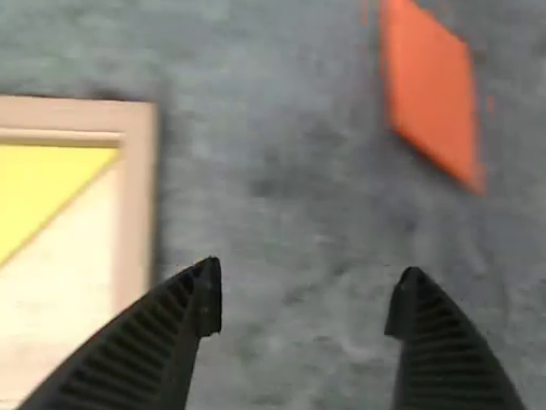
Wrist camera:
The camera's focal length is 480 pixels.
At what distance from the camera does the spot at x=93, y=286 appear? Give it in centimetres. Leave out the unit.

16.7

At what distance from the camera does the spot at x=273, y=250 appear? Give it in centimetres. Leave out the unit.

17.3

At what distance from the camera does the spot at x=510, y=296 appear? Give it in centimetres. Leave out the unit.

17.9

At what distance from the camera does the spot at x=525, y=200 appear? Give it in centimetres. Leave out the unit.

17.6

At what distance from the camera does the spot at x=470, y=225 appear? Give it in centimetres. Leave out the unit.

17.6

